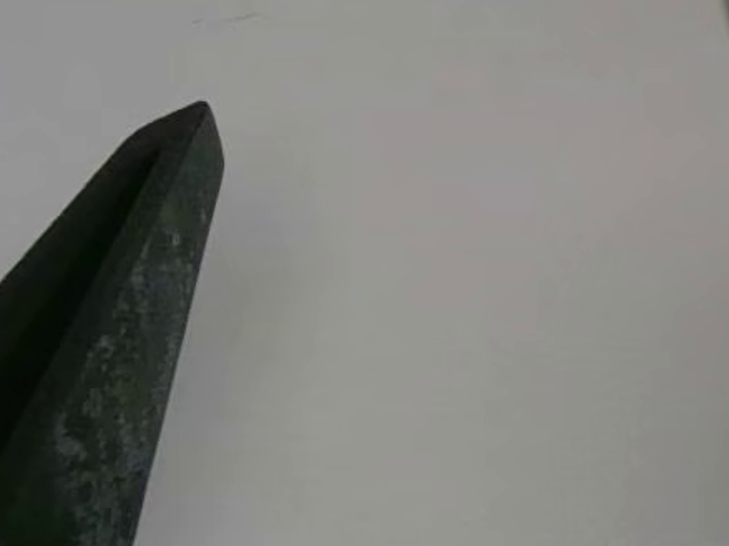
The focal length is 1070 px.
How far does the camera sit from the spot at pixel (412, 60)?
283 mm
Please give distance of the spot at pixel (22, 0) from the spot at pixel (513, 505).
173 mm
Distance, the spot at pixel (611, 191) to the spot at pixel (573, 253)?
21 mm
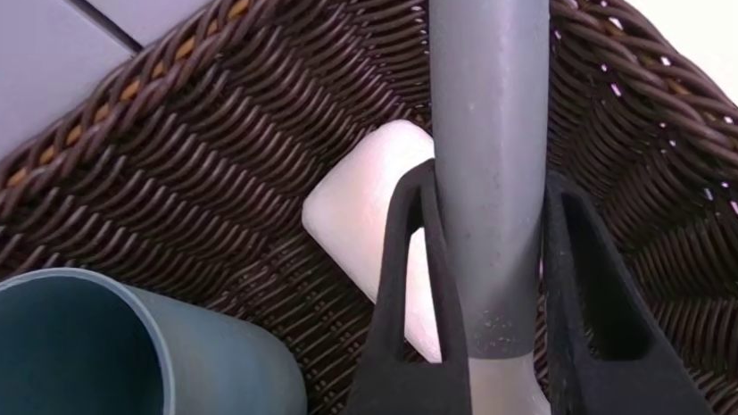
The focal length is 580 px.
How far does the camera sit from the spot at pixel (269, 161)?
232 mm
Please give distance of the spot at pixel (278, 136) from the spot at pixel (247, 398).
96 mm
Distance, the spot at pixel (473, 206) to the spot at pixel (457, 147)?
14 mm
